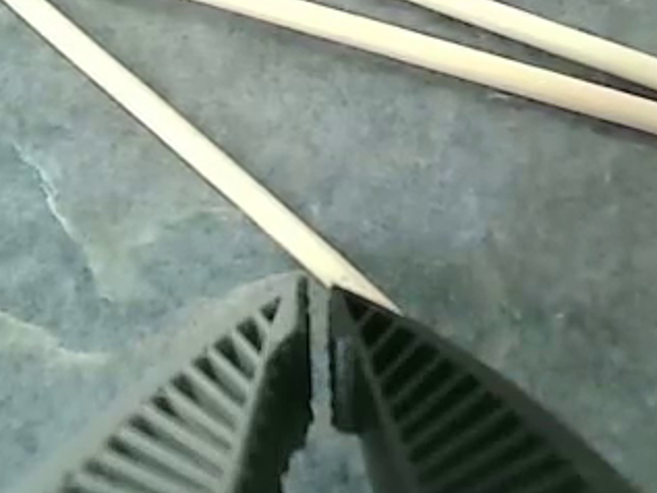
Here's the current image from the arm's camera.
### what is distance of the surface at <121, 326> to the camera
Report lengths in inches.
6 in.

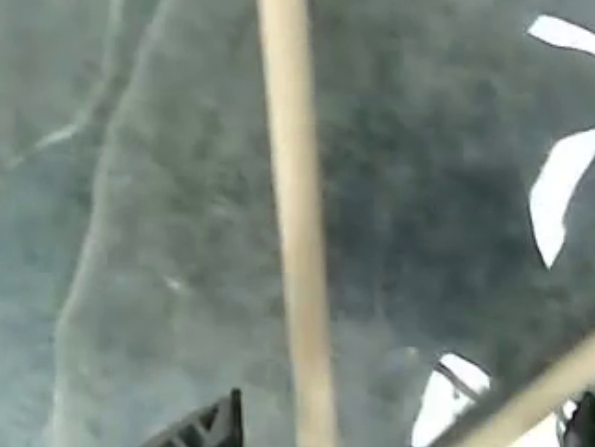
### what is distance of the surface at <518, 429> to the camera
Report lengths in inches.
5 in.

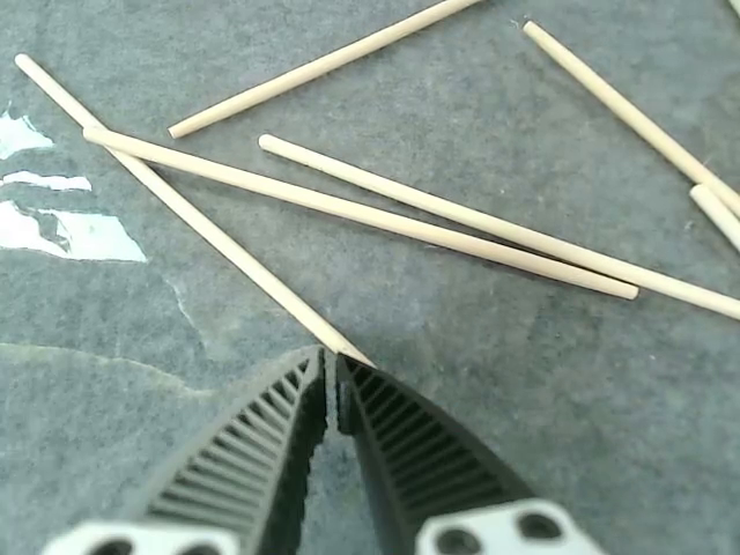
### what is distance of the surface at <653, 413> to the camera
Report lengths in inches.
6 in.

